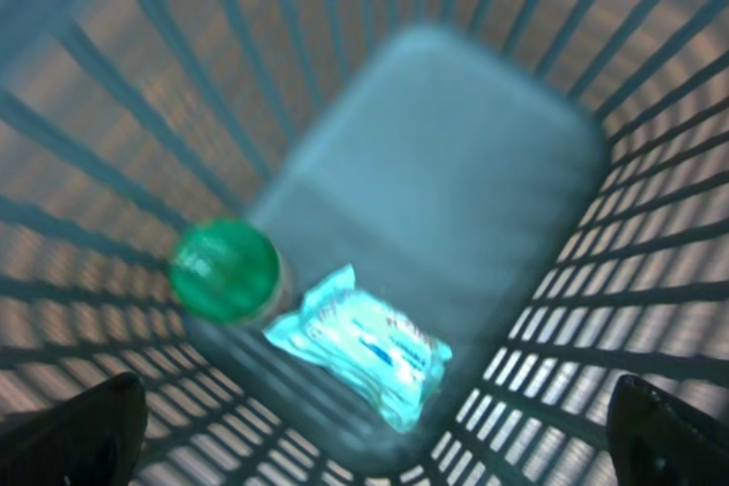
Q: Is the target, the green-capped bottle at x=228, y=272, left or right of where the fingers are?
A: left
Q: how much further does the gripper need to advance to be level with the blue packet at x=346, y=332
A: 178 mm
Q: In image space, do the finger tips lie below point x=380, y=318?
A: yep
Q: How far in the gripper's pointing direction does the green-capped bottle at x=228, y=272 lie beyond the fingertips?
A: 167 mm
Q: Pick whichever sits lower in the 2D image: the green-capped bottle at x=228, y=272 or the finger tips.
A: the finger tips
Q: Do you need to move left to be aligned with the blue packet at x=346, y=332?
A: yep
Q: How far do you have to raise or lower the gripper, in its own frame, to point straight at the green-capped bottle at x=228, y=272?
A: 64 mm down
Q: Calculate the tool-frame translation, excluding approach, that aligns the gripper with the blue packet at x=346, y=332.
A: 17 mm left, 118 mm down
